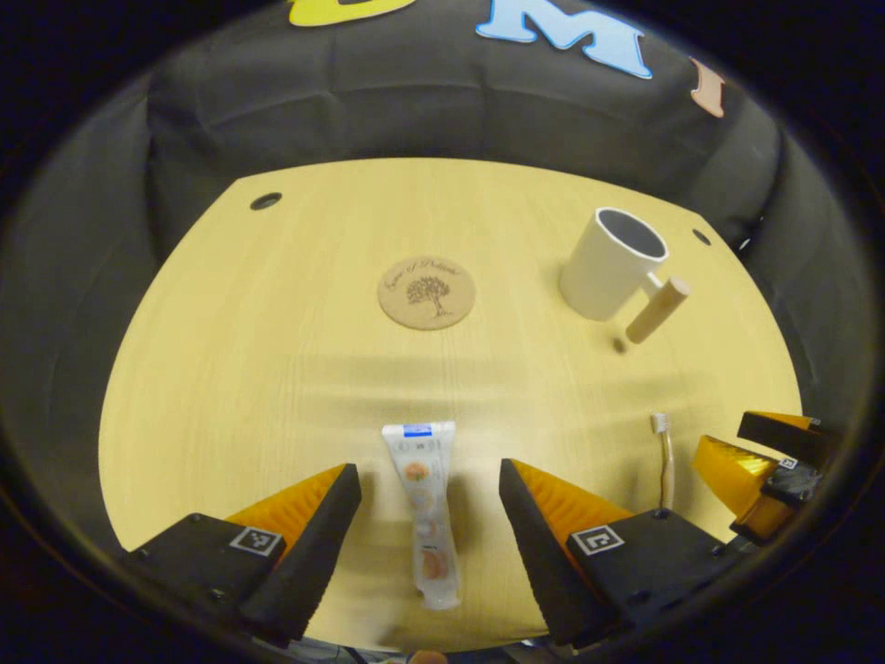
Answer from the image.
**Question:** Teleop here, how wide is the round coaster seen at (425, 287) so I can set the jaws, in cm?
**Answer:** It's about 10.8 centimetres across.

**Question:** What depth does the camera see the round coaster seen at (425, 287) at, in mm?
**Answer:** 327 millimetres, roughly.

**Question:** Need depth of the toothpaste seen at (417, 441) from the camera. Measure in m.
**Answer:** It's 0.202 metres away.

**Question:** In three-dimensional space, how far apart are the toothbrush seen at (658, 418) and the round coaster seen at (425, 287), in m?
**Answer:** 0.311 metres

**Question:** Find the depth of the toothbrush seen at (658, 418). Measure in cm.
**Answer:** About 23.6 centimetres from the camera.

